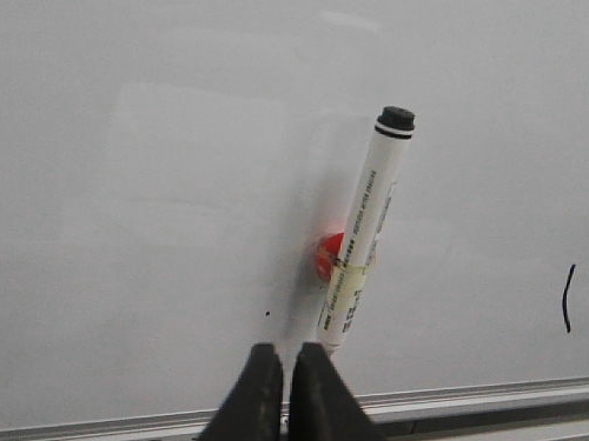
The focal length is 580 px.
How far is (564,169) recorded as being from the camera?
291 millimetres

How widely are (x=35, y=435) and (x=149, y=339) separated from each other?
0.067 metres

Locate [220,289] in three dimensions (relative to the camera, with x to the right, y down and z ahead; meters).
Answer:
(-0.033, 0.031, 0.257)

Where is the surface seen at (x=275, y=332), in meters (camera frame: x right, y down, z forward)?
(-0.009, 0.054, 0.282)

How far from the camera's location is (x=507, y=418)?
402 mm

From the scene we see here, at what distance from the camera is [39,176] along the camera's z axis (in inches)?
8.09

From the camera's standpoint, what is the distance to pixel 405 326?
0.312 m

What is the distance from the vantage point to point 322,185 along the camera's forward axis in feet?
0.819

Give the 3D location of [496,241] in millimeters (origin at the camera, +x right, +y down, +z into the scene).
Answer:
(104, 11, 301)

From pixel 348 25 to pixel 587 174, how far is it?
0.161m

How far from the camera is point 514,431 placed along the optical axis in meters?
0.405

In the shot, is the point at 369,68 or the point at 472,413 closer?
the point at 369,68

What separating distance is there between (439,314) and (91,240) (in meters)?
0.187

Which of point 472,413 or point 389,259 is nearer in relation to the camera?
point 389,259

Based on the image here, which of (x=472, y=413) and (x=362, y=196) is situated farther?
(x=472, y=413)

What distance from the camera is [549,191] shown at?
0.295 metres

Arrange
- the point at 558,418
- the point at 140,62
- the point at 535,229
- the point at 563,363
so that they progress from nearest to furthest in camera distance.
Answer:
the point at 140,62
the point at 535,229
the point at 563,363
the point at 558,418

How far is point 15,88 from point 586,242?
291 millimetres

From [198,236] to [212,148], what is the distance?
4.0 cm

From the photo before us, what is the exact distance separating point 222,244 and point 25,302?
0.080m

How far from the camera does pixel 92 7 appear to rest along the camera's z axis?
0.600ft

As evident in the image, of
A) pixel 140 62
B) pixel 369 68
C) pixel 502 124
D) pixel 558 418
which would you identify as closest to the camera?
pixel 140 62

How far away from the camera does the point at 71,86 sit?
0.634 feet
